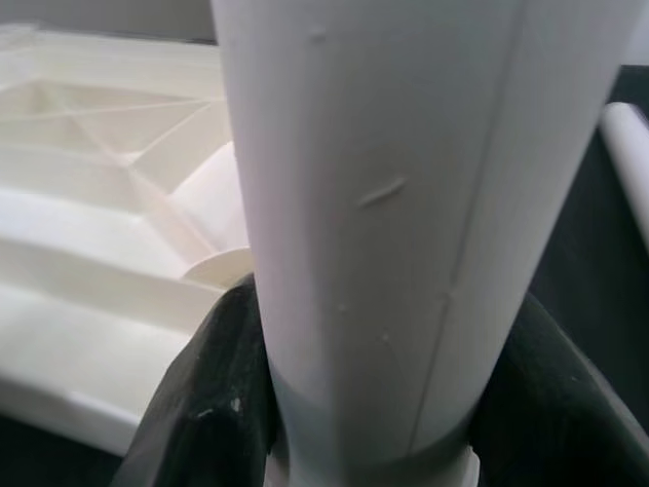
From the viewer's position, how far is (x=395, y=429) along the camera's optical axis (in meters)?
0.058

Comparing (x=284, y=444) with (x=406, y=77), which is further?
(x=284, y=444)

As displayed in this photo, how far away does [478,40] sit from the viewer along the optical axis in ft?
0.135

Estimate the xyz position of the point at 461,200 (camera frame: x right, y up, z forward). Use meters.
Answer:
(0.017, 0.005, 0.052)

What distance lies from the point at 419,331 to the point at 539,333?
0.022 m

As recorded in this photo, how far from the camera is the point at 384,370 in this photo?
0.054m

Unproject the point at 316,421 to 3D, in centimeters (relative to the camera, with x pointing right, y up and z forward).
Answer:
(-0.1, -2.6, 6.1)

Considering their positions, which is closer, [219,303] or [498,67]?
[498,67]

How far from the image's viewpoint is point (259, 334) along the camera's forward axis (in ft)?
0.206

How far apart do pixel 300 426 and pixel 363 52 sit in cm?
5.3

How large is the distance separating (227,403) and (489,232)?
0.137 feet

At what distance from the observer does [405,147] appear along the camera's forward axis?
4.8 cm

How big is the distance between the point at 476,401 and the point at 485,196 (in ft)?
0.104

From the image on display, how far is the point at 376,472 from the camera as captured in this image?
6.3 cm

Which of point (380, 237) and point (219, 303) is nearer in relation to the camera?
point (380, 237)

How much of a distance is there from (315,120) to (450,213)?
0.80 inches

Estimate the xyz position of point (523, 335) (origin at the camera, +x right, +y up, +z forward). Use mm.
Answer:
(29, -14, 60)

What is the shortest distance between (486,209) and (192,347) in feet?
0.156

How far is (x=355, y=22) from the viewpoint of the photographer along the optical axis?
0.136ft

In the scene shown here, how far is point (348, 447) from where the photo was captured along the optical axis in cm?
6.1

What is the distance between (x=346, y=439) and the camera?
0.198ft
